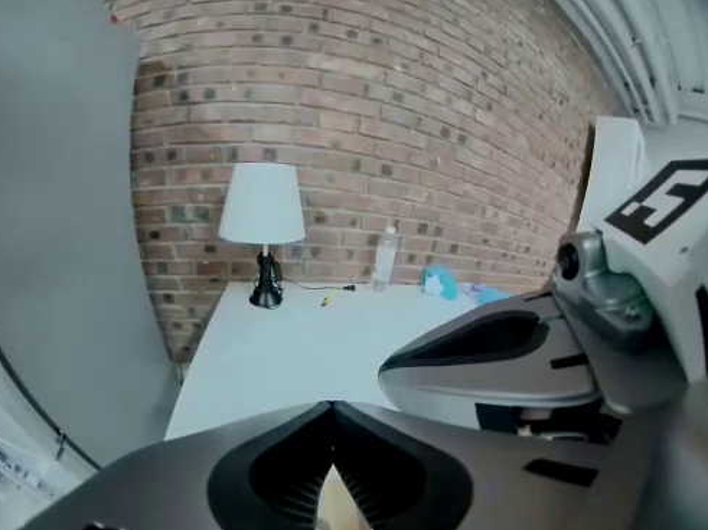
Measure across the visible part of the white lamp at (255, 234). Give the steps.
Physical size ≈ 19.4 cm
Edges: (219, 232), (303, 237)
Size in pixels = √((303 - 219)² + (237 - 232)²) = 84 px
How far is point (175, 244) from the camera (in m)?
0.62
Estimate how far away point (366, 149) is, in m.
0.59
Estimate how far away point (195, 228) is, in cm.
60.9
